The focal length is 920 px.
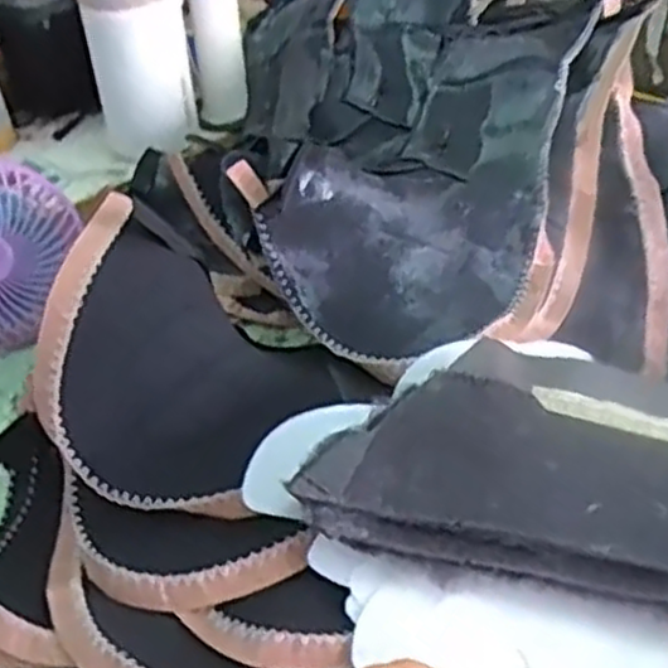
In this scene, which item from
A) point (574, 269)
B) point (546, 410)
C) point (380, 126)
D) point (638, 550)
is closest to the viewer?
point (638, 550)

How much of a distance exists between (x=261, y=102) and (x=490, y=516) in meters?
0.556

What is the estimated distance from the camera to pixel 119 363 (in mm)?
482

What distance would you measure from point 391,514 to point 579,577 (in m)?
0.091

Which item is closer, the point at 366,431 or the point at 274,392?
the point at 366,431

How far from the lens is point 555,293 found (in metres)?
0.568

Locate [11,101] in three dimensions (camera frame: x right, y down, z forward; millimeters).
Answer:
(-311, -225, 892)

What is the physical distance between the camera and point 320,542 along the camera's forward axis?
0.441m

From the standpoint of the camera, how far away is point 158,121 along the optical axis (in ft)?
2.639

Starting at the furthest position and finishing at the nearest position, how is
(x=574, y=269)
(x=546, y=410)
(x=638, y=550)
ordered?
(x=574, y=269) → (x=546, y=410) → (x=638, y=550)

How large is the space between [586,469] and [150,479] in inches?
8.47

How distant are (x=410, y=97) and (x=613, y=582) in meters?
0.421

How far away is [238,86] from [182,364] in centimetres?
44.3

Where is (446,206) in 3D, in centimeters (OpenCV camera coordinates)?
(7.2, -8.2, 58.8)

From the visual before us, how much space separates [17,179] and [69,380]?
0.252 m

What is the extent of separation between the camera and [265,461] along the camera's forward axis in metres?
0.457

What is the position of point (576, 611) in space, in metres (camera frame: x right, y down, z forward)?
(0.111, 0.127, 0.425)

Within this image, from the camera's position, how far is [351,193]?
55.9 cm

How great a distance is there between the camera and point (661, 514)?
429 mm

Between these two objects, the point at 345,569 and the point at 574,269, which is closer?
the point at 345,569

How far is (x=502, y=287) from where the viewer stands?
1.852 ft

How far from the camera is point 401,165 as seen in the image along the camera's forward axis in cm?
64.1

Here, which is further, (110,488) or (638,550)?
(110,488)
